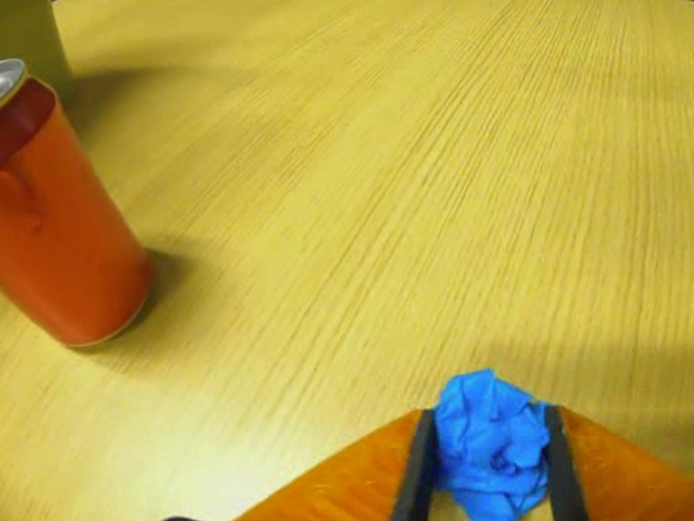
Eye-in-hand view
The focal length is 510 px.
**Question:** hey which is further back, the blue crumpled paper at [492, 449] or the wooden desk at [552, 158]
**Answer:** the wooden desk

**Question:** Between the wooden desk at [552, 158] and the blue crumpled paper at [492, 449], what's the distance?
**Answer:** ~18.1 cm

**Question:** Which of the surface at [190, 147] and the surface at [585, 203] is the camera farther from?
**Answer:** The surface at [190, 147], it's more distant.

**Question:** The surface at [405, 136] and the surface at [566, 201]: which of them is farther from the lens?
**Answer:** The surface at [405, 136] is farther.

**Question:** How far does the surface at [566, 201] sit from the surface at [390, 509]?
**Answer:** About 18.4 cm.

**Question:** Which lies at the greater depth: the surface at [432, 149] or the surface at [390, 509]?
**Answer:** the surface at [432, 149]

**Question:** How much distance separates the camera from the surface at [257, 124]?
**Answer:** 29.3 cm or so.

